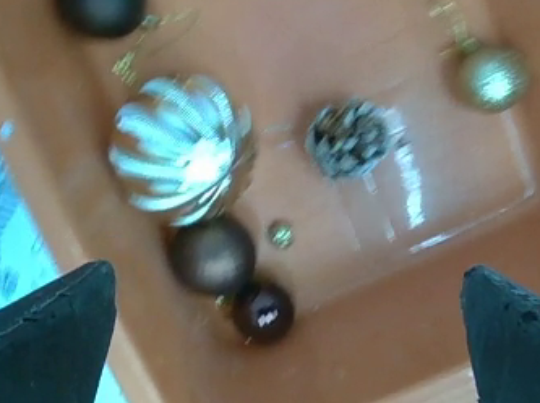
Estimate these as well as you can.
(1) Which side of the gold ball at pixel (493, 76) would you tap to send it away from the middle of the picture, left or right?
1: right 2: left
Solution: 2: left
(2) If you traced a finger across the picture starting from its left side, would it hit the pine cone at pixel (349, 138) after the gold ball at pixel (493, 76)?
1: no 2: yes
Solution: 1: no
